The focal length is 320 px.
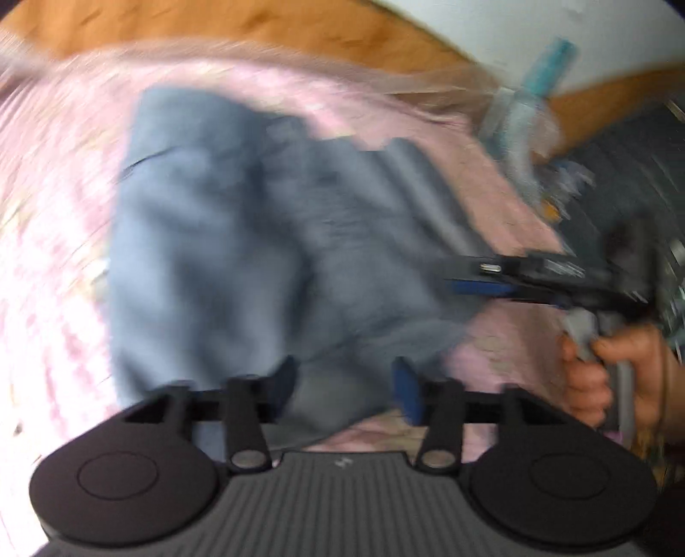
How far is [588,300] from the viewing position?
197 millimetres

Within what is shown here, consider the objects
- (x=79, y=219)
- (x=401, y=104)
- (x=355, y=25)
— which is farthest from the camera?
(x=401, y=104)

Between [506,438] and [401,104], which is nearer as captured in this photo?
[506,438]

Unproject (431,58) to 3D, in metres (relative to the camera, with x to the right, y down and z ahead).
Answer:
(0.213, -0.582, 0.621)

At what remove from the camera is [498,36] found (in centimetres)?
61.7

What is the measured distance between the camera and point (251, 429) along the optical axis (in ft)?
0.231

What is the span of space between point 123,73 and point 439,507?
1.890 feet

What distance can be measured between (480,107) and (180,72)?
855 mm

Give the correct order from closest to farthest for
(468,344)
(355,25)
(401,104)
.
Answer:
(468,344), (355,25), (401,104)

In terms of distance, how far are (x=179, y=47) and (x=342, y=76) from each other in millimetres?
345

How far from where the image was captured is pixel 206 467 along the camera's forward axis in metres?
0.053

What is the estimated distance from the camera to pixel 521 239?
1.871ft

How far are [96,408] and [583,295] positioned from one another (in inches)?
13.40

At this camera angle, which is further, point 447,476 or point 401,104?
point 401,104

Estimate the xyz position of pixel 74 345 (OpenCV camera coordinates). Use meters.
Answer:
(-0.172, 0.034, 0.146)

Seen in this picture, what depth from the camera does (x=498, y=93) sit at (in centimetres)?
80.9

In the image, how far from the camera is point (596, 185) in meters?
1.455

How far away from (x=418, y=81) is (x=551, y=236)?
527 mm

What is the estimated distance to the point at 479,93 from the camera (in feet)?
2.543

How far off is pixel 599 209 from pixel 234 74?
2043 mm

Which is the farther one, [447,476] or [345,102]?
[345,102]

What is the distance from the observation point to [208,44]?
1.240 ft

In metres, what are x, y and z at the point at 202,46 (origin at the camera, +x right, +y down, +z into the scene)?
(-0.238, -0.408, 0.373)
